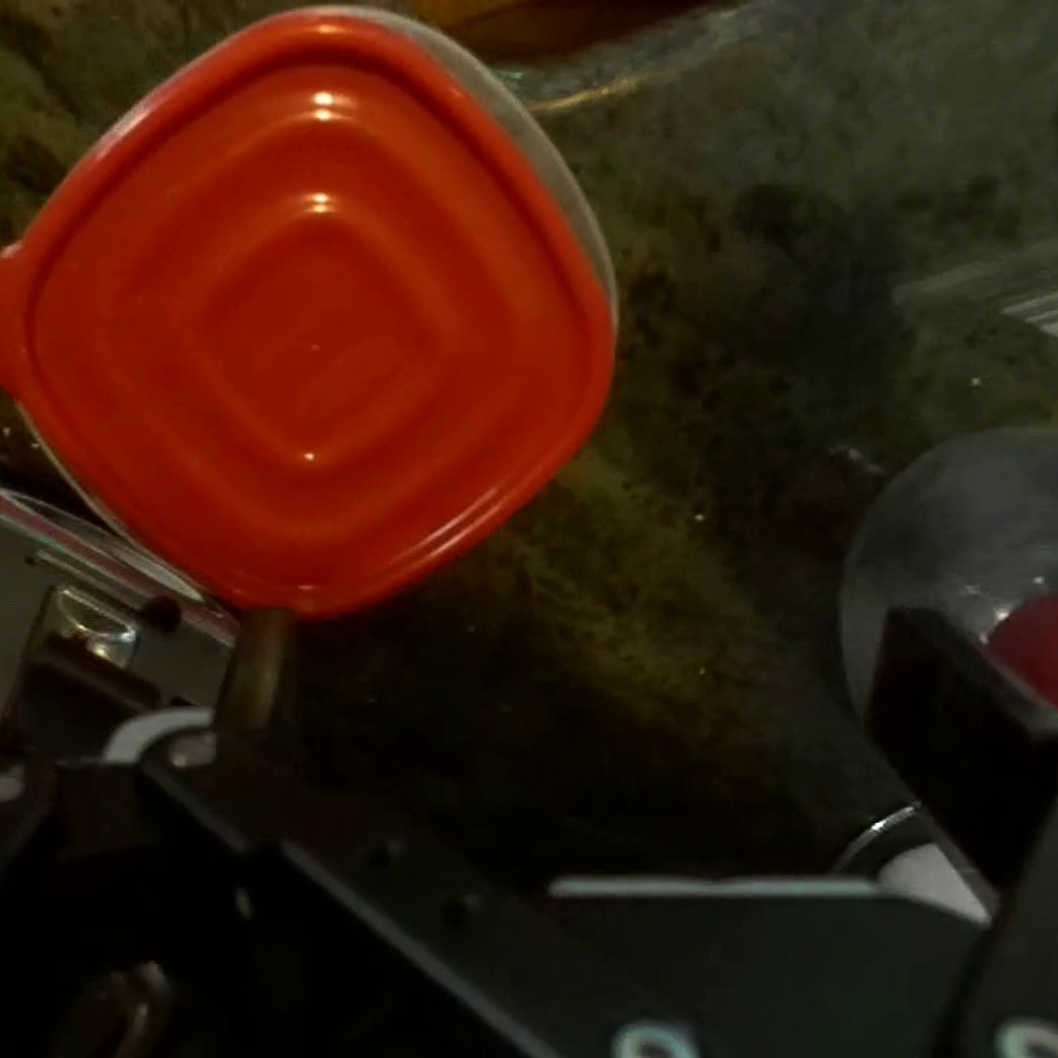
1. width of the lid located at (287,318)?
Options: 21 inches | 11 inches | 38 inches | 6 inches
6 inches
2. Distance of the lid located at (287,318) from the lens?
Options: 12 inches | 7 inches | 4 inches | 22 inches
12 inches
